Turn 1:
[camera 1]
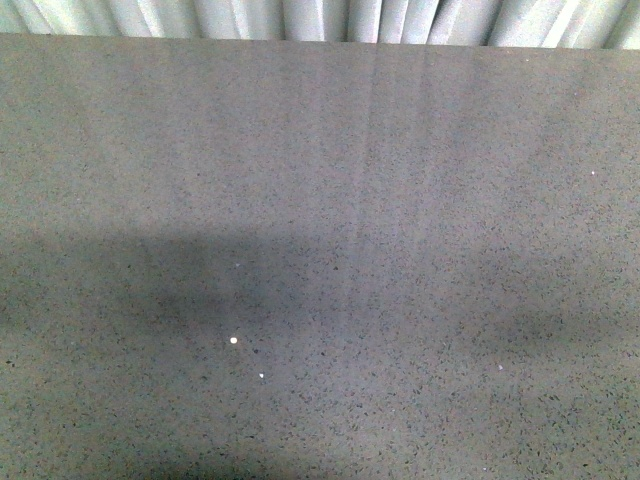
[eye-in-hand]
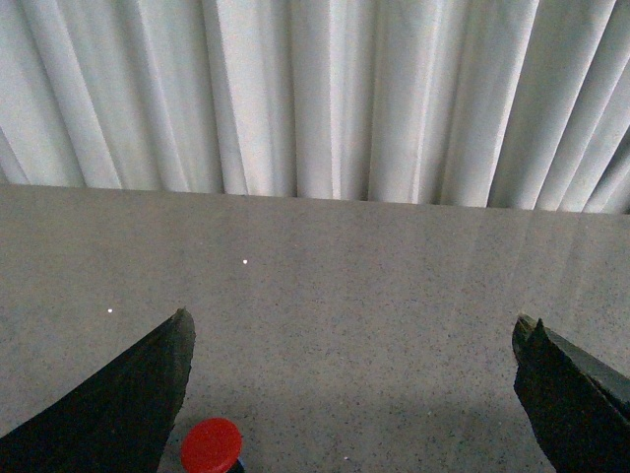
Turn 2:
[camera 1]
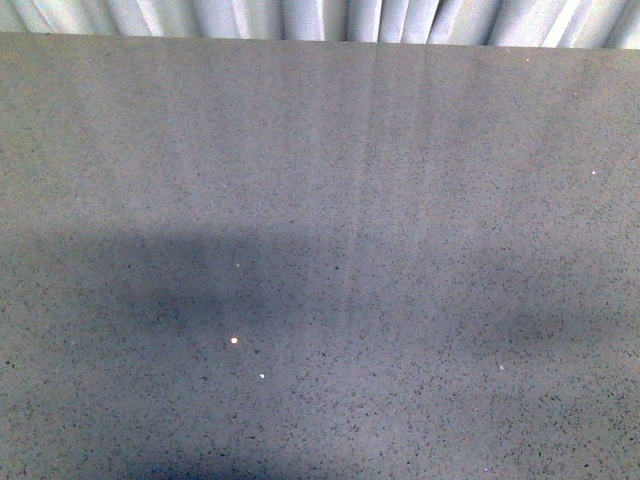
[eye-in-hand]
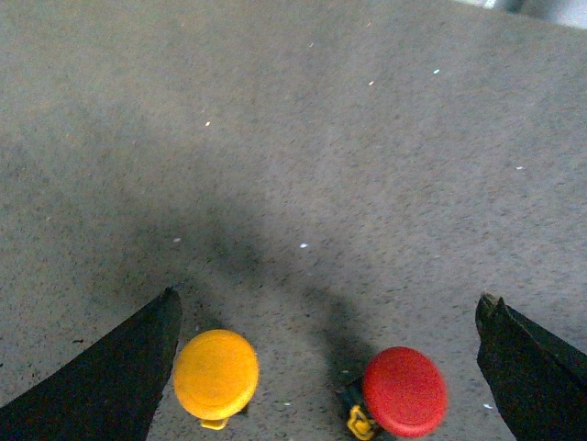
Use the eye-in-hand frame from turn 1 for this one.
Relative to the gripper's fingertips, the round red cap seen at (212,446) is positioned 74 mm to the left, 166 mm down and 72 mm forward.
